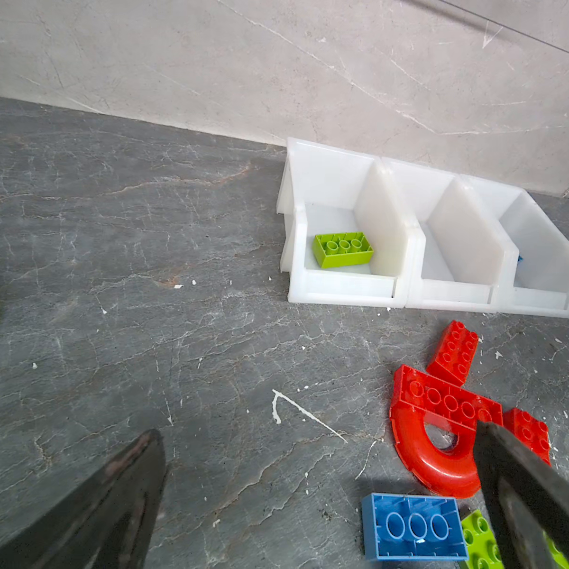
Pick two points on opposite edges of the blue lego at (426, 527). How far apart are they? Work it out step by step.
True span: about 6.9 cm
Edges: (362, 527), (461, 527)
Apparent span = 461 - 362 = 99 px
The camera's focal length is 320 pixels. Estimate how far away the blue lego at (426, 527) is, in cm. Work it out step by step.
Distance = focal length * true span / apparent span = 320 * 6.9 / 99 = 22.3 cm
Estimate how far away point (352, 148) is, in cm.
57.4
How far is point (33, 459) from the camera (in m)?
0.191
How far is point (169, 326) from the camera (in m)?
0.267
